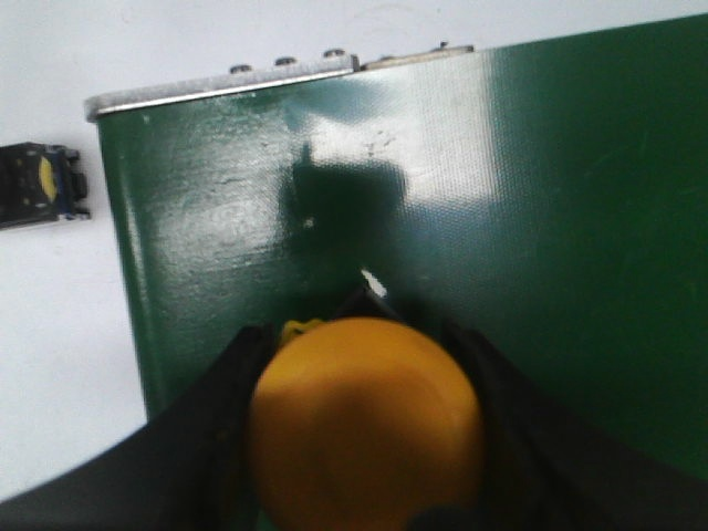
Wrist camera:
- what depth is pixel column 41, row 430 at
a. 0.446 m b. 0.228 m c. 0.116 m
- b. 0.228 m
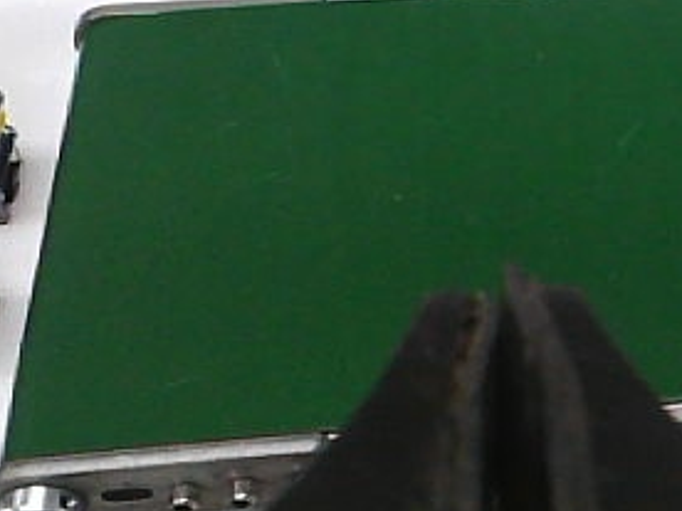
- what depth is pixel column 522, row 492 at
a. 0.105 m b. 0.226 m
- a. 0.105 m
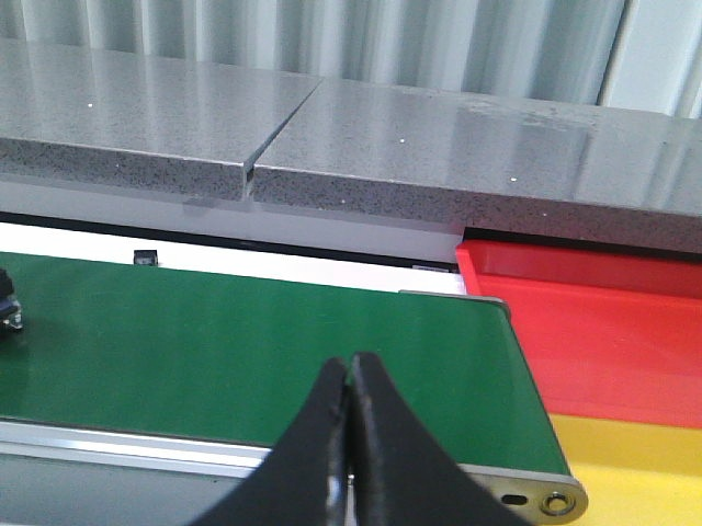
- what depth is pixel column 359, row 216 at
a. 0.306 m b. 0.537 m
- b. 0.537 m
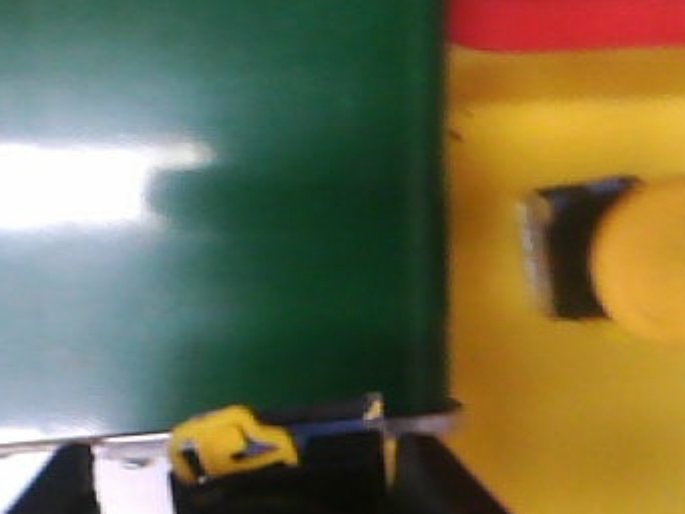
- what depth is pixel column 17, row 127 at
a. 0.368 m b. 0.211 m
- b. 0.211 m
